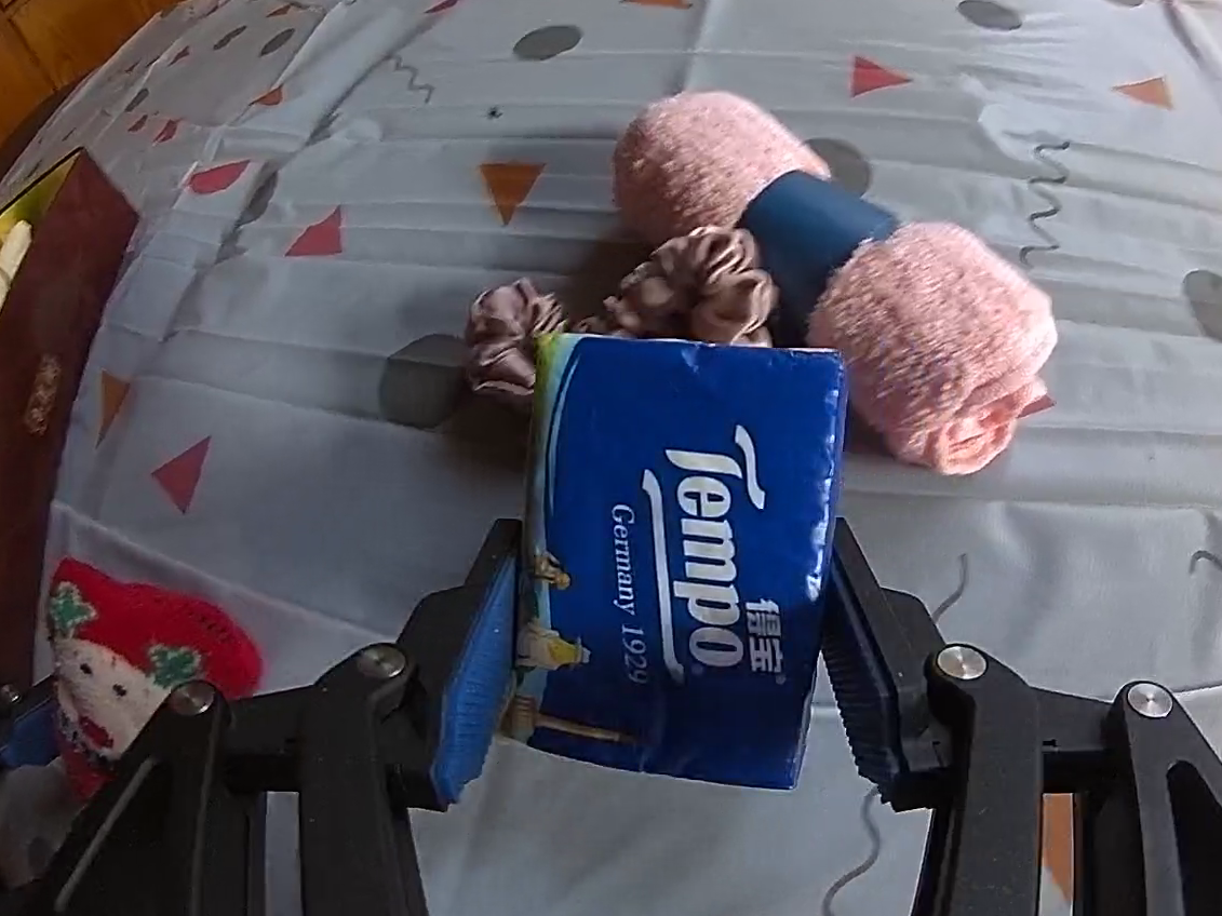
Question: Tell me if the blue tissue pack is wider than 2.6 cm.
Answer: yep

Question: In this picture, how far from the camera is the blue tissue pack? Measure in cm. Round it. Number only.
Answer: 10

